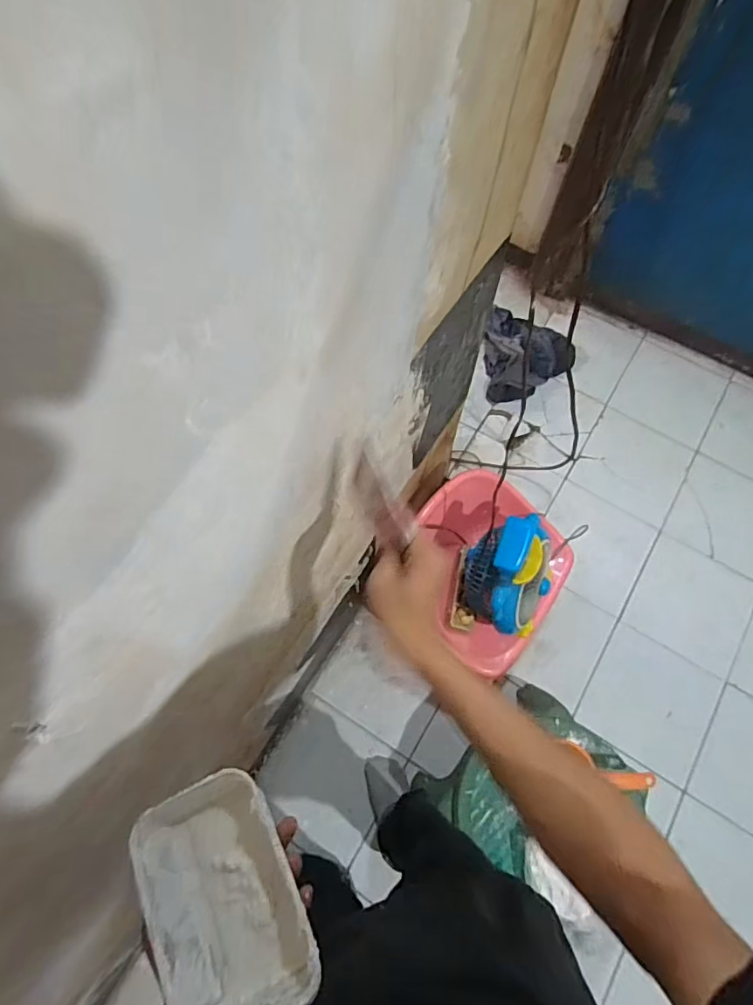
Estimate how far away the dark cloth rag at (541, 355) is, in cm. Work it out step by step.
Edges: (495, 305), (495, 404)
Real size ≈ 31.3 cm
Size in the image = 404 − 305 = 99 px
Focal length ≈ 530 px
Depth = focal length × real size / size in the image = 530 × 31.3 / 99 = 167.6 cm
